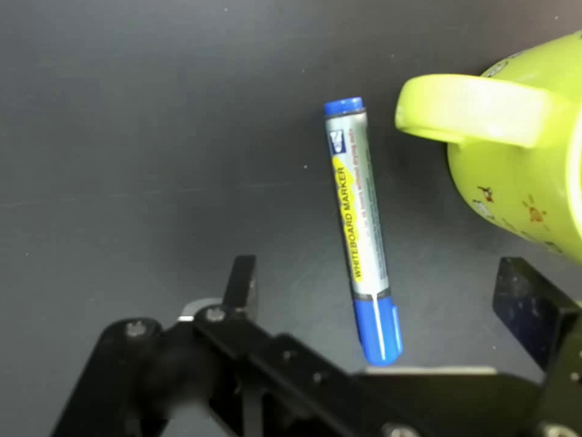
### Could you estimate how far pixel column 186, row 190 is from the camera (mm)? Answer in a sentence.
The range from the camera to pixel column 186, row 190 is 215 millimeters.

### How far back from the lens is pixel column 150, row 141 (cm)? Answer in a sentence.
Pixel column 150, row 141 lies at roughly 21.0 centimeters from the camera.

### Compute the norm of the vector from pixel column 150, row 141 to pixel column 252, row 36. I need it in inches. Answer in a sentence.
Measured point to point, pixel column 150, row 141 and pixel column 252, row 36 are 2.7 inches apart.

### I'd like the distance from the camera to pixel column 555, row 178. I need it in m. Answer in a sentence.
Along the camera's viewing axis, pixel column 555, row 178 is 0.126 meters out.

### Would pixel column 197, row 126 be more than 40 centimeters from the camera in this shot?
no

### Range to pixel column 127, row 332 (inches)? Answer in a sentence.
Pixel column 127, row 332 appears at a camera distance of 4.1 inches.

